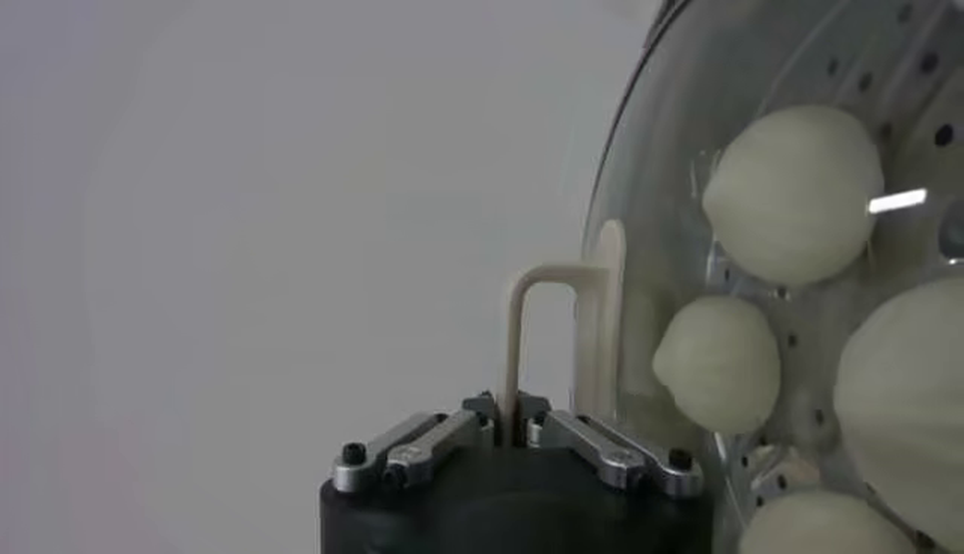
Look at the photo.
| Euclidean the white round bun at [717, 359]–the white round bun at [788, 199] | 9cm |
